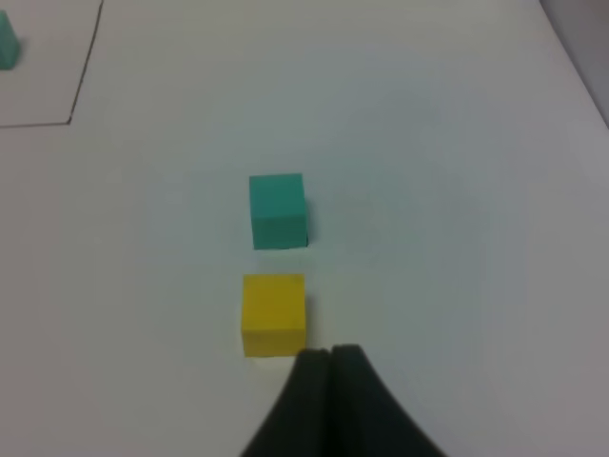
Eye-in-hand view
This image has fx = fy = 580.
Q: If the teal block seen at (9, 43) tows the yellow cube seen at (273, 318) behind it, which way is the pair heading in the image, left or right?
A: left
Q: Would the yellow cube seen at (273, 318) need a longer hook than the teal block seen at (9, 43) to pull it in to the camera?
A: no
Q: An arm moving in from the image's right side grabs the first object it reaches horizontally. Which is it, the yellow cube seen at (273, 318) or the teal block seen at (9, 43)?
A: the yellow cube
